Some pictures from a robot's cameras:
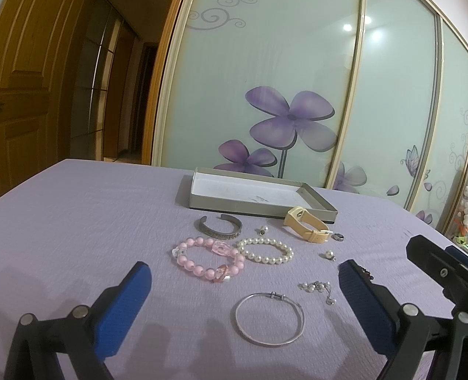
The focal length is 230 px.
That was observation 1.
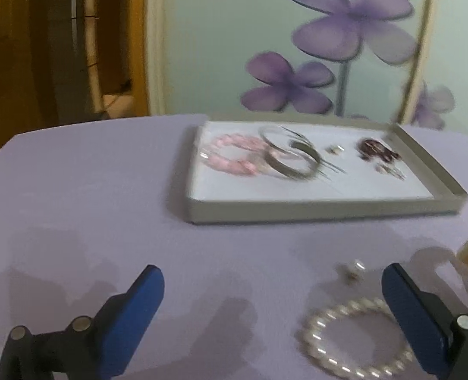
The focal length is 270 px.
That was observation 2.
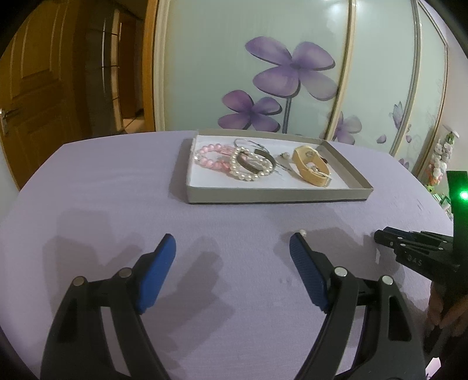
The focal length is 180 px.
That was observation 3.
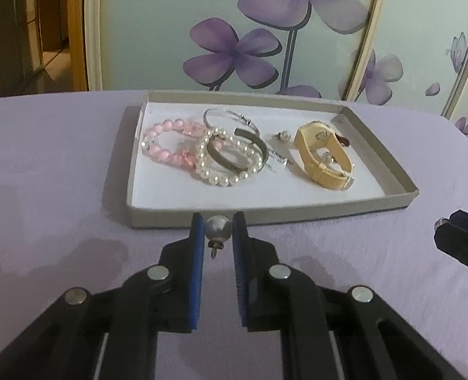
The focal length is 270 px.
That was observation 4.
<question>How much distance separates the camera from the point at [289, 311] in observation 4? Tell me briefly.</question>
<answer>The point at [289, 311] in observation 4 sits about 0.068 m away.</answer>
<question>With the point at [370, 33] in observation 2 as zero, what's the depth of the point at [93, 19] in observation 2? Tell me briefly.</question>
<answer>Around 1.337 m deeper.</answer>
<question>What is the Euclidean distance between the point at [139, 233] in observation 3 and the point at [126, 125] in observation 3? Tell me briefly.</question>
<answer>Around 3.044 m.</answer>
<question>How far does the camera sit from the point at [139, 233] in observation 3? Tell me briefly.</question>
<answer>0.171 m.</answer>
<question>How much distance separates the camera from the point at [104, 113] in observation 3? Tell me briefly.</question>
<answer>Maybe 1.645 m.</answer>
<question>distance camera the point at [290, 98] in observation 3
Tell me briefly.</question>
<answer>Close to 0.689 m.</answer>
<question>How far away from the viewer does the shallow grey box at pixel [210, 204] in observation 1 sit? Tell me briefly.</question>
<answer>Roughly 0.390 m.</answer>
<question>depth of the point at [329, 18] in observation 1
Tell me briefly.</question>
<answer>Close to 0.769 m.</answer>
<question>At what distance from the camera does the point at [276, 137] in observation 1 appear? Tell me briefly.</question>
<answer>0.961 m from the camera.</answer>
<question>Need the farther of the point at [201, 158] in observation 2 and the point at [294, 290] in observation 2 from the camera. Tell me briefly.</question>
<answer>The point at [201, 158] in observation 2, by depth.</answer>
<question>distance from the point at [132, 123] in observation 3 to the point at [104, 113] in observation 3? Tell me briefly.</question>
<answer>About 0.934 m apart.</answer>
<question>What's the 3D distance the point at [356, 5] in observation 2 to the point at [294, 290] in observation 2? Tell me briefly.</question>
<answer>Around 0.766 m, point to point.</answer>
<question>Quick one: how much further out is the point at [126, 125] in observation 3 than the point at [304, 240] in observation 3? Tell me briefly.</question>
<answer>2.353 m, approximately.</answer>
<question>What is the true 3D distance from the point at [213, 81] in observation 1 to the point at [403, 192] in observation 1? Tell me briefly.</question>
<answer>roughly 1.390 m</answer>
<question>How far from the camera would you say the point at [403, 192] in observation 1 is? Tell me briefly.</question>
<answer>Looks like 1.245 m.</answer>
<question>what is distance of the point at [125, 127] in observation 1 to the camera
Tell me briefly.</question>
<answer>The camera is 3.257 m from the point at [125, 127] in observation 1.</answer>
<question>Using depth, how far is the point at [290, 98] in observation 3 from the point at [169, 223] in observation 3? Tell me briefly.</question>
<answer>It's about 0.742 m.</answer>
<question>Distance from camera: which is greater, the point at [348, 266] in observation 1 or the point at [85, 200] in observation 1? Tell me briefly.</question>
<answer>The point at [85, 200] in observation 1 is the more distant one.</answer>
